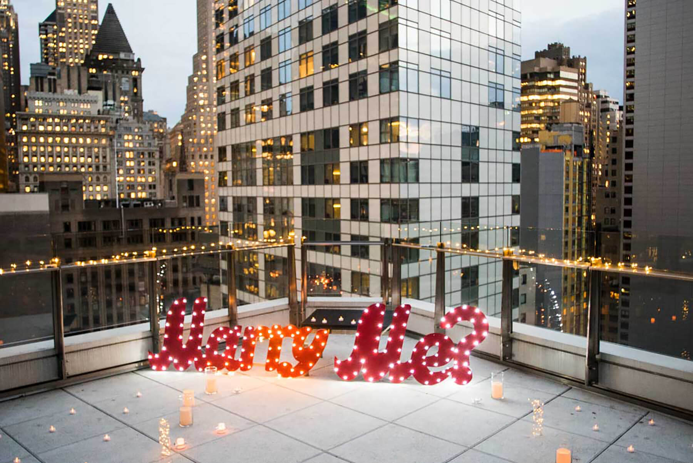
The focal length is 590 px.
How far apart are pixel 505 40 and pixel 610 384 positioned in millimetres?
55098

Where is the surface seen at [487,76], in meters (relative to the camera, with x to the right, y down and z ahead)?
(13.57, -14.83, 56.56)

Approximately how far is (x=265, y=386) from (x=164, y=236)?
4.60 m

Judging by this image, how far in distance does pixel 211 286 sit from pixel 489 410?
19.1m

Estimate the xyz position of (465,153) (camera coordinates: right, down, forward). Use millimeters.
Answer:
(10890, -7113, 54062)

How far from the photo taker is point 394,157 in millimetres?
49188

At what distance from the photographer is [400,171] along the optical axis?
49.0 meters

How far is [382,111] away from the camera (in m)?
49.9

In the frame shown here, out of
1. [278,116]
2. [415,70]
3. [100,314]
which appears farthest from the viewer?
[278,116]

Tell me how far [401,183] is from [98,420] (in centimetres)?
4137

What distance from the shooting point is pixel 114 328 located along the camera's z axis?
473 inches

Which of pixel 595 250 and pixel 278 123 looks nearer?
pixel 595 250

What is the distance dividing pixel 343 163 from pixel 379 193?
5799 millimetres

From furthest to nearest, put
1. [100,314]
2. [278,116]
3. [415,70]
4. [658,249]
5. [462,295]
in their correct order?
1. [278,116]
2. [415,70]
3. [462,295]
4. [100,314]
5. [658,249]

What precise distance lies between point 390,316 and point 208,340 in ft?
11.5

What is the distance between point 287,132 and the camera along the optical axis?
203 feet

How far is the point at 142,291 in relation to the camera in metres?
22.5

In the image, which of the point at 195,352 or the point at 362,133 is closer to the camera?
the point at 195,352

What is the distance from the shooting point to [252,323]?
13.5 meters

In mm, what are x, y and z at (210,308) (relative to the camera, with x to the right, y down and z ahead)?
(-4412, 2483, 19062)

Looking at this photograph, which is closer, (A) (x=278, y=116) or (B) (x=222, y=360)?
(B) (x=222, y=360)

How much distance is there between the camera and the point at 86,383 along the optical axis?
10.8m

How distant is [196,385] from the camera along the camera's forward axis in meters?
10.6
